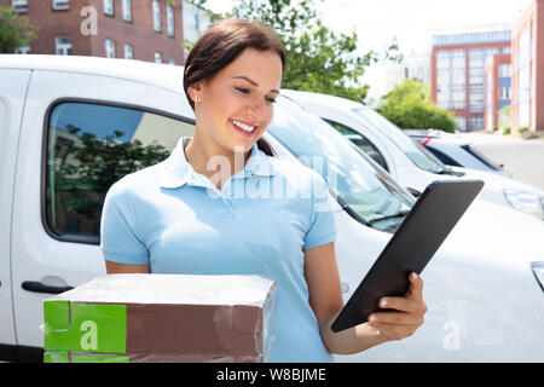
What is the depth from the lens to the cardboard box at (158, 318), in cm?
106.1
